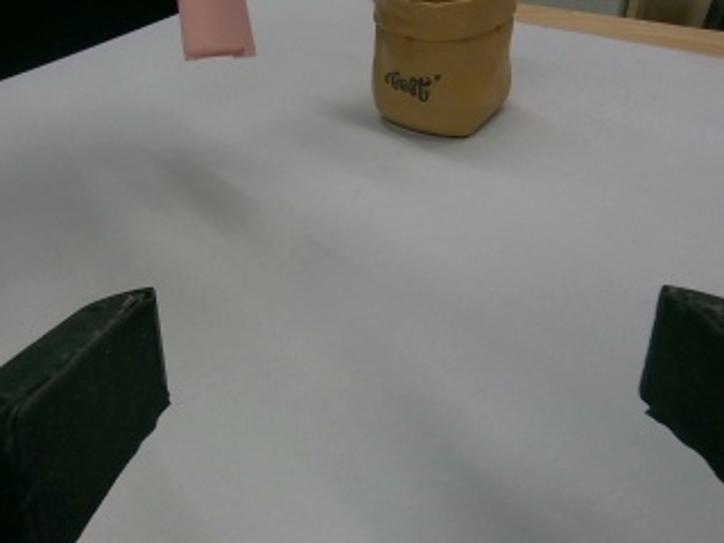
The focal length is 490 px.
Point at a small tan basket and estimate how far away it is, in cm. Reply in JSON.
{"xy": [442, 39], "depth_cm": 25.5}
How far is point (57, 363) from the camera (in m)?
0.066
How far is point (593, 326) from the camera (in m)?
0.184
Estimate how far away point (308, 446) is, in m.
0.167
